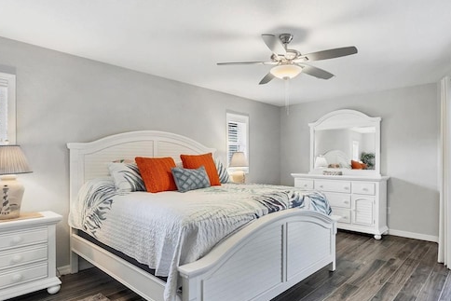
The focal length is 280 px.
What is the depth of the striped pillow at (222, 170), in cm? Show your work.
Edge pixels: (220, 160), (225, 183)
Actual span ≈ 33.0 cm
Apparent span = √((225 - 220)² + (183 - 160)²) = 24 px
Depth = focal length · actual span / apparent span = 280 · 33.0 / 24 = 385.0 cm
